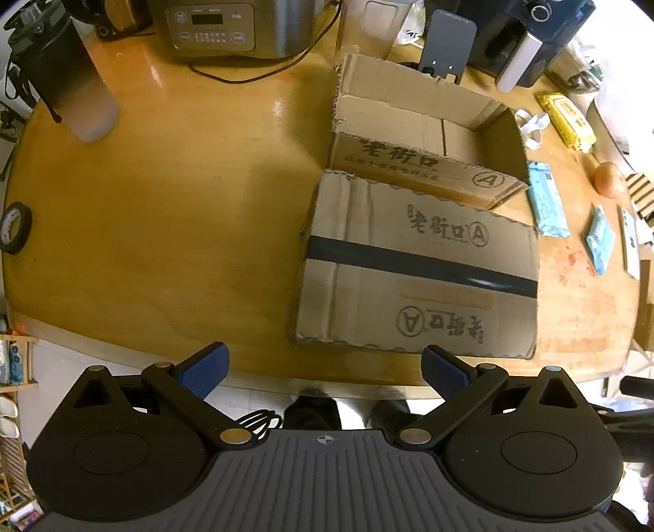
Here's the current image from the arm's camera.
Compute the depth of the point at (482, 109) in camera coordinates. Depth: 27.4 cm.
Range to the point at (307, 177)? Roughly 30.5 cm from the viewpoint.
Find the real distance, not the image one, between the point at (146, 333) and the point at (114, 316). roughly 4.1 cm
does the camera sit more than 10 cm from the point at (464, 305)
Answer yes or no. yes
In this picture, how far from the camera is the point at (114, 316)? About 25.7 cm.
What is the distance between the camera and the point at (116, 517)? Close to 3.5 cm.
